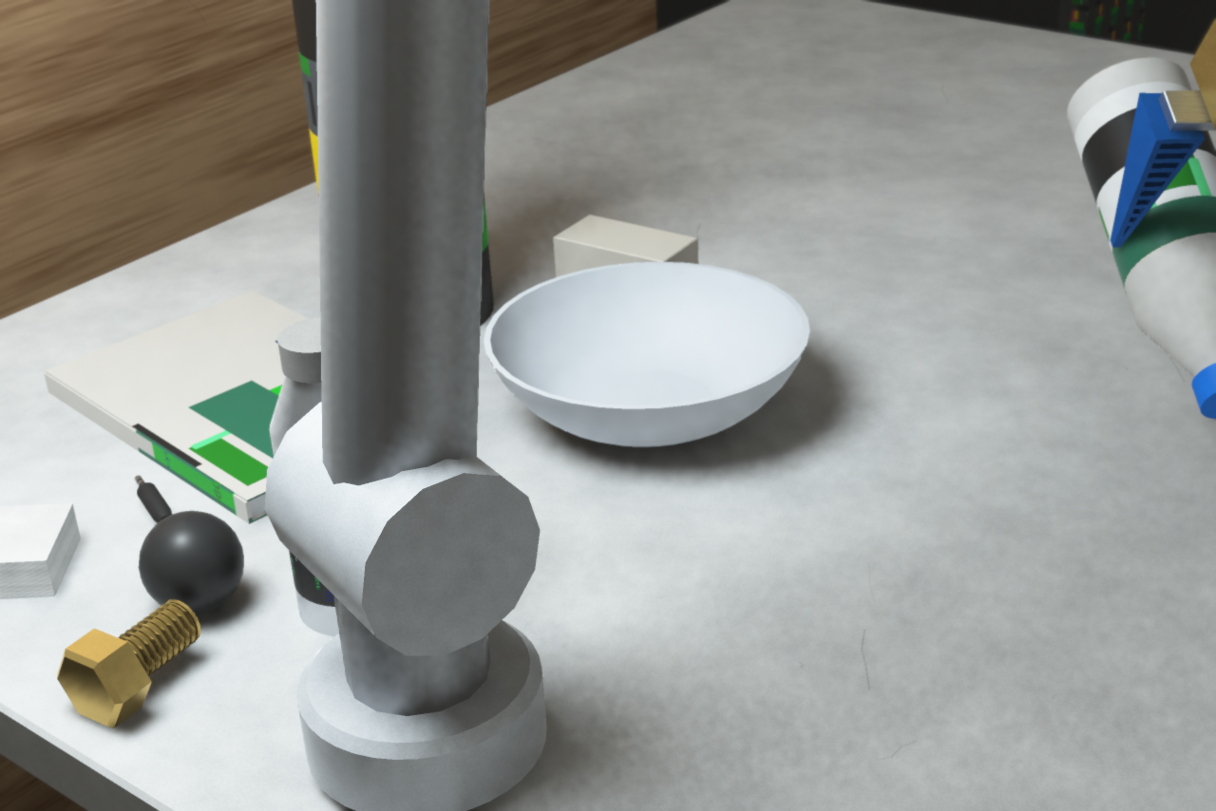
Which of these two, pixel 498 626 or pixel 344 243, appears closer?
pixel 344 243

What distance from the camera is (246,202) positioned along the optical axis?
1.29m

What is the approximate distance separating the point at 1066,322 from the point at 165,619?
49.6cm

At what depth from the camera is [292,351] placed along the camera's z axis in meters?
0.67

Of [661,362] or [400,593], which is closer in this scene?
[400,593]

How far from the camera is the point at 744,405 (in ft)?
2.64

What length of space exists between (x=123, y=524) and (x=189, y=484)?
40 millimetres

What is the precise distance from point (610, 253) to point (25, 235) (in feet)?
1.41

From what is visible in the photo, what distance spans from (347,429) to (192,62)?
720 millimetres

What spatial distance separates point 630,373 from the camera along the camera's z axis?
0.90 metres

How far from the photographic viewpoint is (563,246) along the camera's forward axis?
0.97 m

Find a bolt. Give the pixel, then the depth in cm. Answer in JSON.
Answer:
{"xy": [124, 663], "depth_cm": 66.8}

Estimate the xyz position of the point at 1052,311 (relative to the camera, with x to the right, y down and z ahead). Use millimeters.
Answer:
(237, -51, 946)

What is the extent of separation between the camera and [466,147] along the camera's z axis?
1.764 feet

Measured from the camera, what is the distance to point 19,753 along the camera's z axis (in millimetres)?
696

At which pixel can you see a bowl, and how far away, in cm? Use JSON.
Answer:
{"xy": [647, 350], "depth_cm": 91.1}

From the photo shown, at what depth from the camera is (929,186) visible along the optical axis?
1.10 m

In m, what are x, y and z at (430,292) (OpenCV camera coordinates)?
(-0.055, -0.035, 0.548)

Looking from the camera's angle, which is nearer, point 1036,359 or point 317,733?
point 317,733
